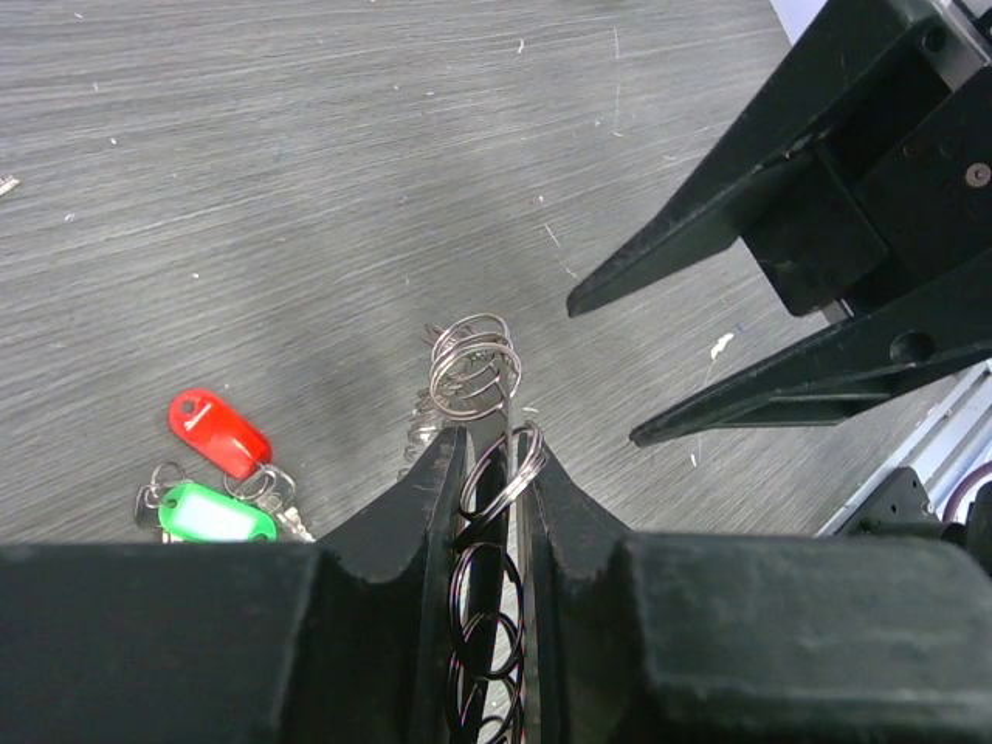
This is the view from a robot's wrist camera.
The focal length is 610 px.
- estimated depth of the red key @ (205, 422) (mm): 255
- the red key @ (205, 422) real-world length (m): 0.04
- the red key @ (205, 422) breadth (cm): 2
